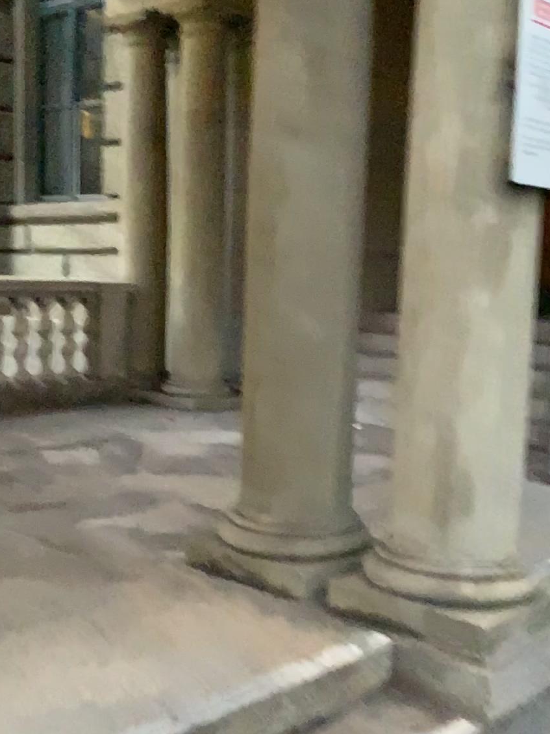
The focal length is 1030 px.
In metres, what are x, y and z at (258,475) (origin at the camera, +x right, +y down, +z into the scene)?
(-0.06, 0.39, 3.68)

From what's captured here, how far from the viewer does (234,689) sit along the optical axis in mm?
2737

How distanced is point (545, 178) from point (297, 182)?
0.85 m

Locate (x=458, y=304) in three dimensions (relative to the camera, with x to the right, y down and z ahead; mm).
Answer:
(551, -186, 3135)

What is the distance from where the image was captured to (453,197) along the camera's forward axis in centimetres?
313

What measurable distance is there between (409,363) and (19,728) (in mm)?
1549

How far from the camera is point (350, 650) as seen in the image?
310 cm

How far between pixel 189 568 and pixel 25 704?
1.28 metres

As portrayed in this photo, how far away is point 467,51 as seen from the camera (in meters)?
3.10

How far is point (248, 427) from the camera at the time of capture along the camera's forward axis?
12.0 ft

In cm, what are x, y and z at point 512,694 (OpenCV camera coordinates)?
(69, 96, 303)

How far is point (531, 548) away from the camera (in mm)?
4408

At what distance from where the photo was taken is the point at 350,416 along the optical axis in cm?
366

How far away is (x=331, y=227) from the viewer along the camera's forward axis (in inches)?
140

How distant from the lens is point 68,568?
12.5 feet
